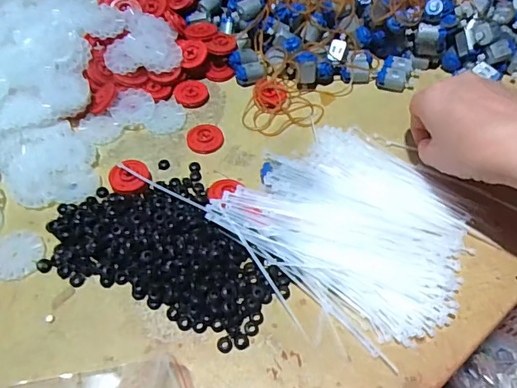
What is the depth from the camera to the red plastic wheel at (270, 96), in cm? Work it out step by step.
Edges: (252, 94), (288, 94)
True size parallel to the image plane ≈ 3.5 cm
Apparent size = 288 - 252 = 36 px
Focal length ≈ 460 px
Depth = focal length · true size / apparent size = 460 · 3.5 / 36 = 44.7 cm
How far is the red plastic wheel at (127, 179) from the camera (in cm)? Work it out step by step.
Edges: (108, 176), (151, 176)
True size parallel to the image plane ≈ 3.6 cm
Apparent size = 151 - 108 = 43 px
Depth = focal length · true size / apparent size = 460 · 3.6 / 43 = 38.5 cm
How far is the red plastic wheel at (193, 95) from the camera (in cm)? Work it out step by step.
Edges: (172, 94), (209, 94)
True size parallel to the image plane ≈ 3.6 cm
Apparent size = 209 - 172 = 37 px
Depth = focal length · true size / apparent size = 460 · 3.6 / 37 = 44.8 cm
